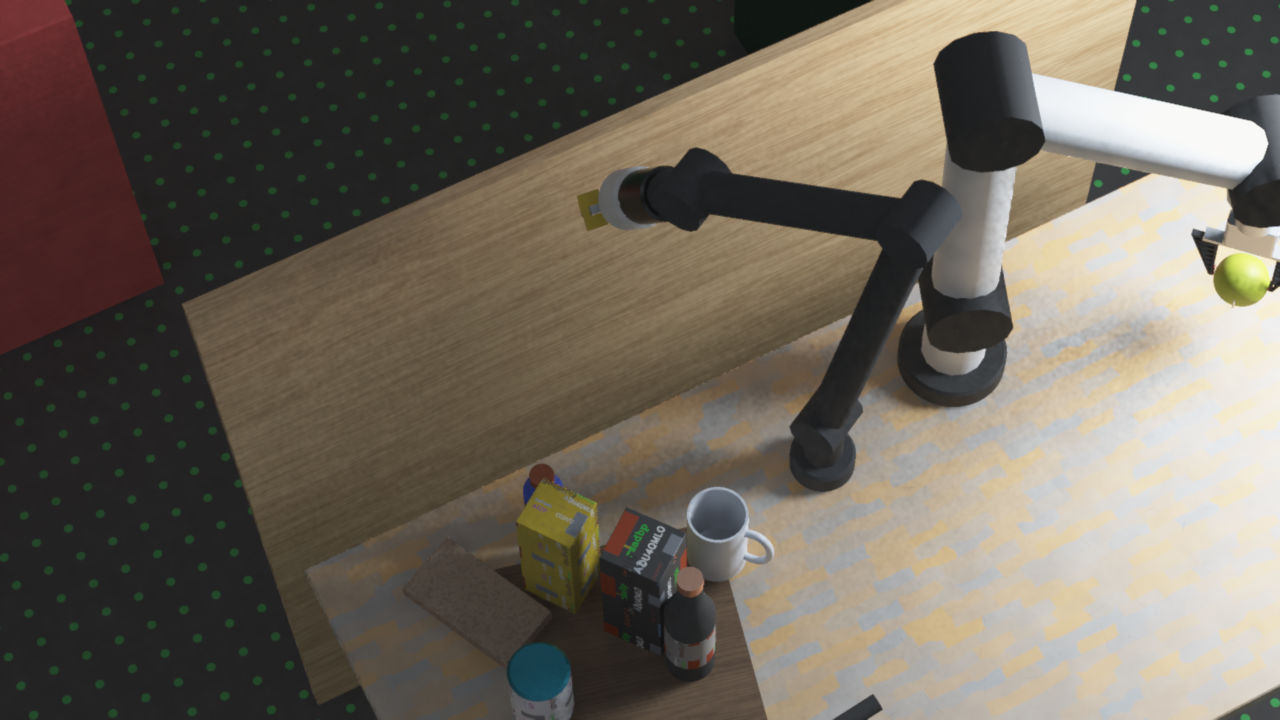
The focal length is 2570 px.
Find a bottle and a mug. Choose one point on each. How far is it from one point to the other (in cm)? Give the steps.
Bottle: at (689, 628), depth: about 294.2 cm
Mug: at (721, 535), depth: about 316.0 cm
Difference in the image plane: about 10.1 cm
Depth difference = 316.0 - 294.2 = 21.8 cm
Total distance = sqrt(difference in the image plane^2 + depth difference^2) = sqrt(10.1^2 + 21.8^2) = 24.0 cm
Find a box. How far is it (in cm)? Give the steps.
Pixel: (476, 602)
Edge pixels: (424, 564), (530, 642)
Apparent size = sqrt((530 - 424)^2 + (642 - 564)^2) = 132 px
Physical size: about 16.6 cm
Distance = focal length * physical size / apparent size = 2570 * 16.6 / 132 = 323.2 cm
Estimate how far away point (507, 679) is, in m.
2.964
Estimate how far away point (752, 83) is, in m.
3.170
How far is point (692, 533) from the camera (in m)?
3.053
